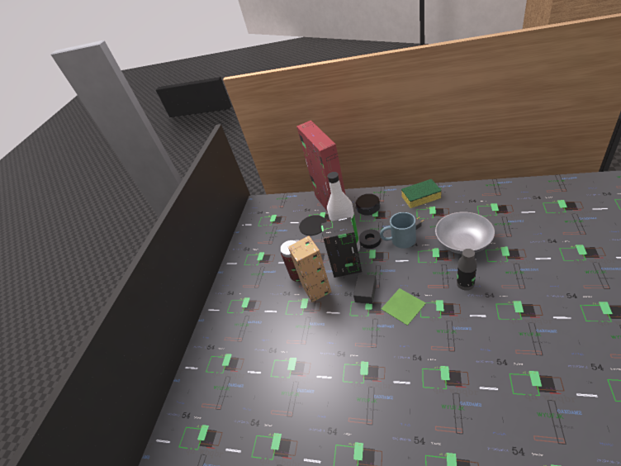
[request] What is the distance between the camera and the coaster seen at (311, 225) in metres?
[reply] About 1.40 m from the camera.
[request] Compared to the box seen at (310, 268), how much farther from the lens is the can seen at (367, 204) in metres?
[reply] Depth difference is 0.29 m.
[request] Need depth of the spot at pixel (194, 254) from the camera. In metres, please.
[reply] Maybe 1.20 m.
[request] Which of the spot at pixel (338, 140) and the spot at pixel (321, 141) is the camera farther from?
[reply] It would be the spot at pixel (338, 140).
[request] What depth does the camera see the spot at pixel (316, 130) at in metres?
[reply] 1.26 m.
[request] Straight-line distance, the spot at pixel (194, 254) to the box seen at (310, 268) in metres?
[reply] Around 0.38 m, point to point.
